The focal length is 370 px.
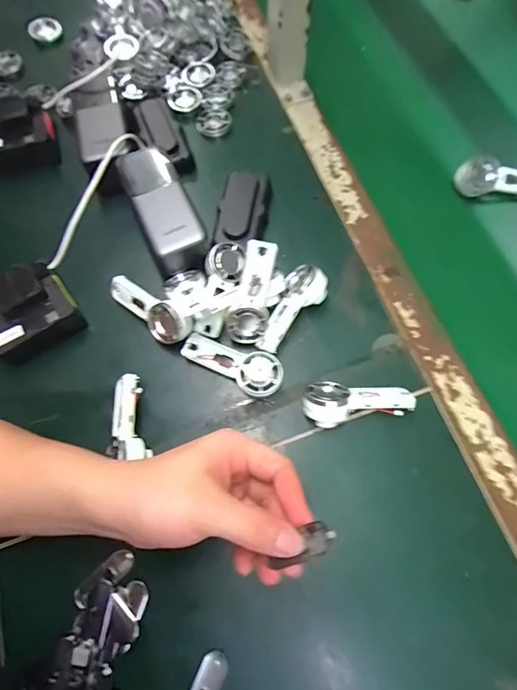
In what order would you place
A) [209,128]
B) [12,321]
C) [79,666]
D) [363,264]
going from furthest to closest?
[209,128], [363,264], [12,321], [79,666]

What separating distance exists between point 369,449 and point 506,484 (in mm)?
115

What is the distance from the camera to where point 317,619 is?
11.57 inches

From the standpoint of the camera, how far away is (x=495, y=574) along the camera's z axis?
289mm

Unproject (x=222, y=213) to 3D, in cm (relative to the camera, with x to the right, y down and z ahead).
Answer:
(-3.7, -13.9, 39.0)

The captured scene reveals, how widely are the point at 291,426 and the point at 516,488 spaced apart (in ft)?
0.639

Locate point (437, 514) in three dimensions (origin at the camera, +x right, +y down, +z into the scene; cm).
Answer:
(14.9, 14.0, 30.7)

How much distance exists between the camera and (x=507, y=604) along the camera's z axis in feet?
0.923

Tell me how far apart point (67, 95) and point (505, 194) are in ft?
1.713

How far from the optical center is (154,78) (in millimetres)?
461

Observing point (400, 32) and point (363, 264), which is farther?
point (400, 32)

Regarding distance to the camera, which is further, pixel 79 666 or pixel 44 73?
pixel 44 73

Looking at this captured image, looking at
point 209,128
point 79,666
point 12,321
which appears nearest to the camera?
point 79,666

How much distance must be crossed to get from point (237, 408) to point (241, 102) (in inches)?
15.38

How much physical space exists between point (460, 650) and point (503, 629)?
3.6 cm

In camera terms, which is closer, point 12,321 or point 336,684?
point 336,684

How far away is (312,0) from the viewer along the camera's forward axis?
1.363 feet

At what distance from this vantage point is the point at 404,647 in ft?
0.920

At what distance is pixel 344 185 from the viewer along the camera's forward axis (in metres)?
0.425

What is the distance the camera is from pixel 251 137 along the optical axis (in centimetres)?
44.8

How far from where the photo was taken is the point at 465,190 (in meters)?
0.412

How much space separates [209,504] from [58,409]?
201 mm

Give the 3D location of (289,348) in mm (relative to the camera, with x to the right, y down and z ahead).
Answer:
(30, 3, 362)
